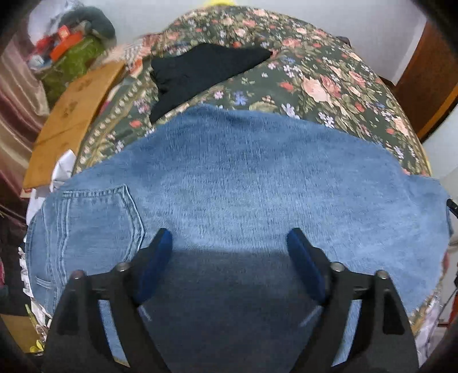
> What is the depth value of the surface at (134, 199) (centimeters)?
13.3 cm
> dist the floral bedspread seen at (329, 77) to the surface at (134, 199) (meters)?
0.394 m
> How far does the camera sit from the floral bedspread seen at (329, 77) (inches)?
10.6 in
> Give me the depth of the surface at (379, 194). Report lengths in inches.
4.8 in
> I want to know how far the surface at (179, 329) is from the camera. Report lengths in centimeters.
7.7 cm
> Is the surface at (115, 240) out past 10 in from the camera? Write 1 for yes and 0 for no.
0
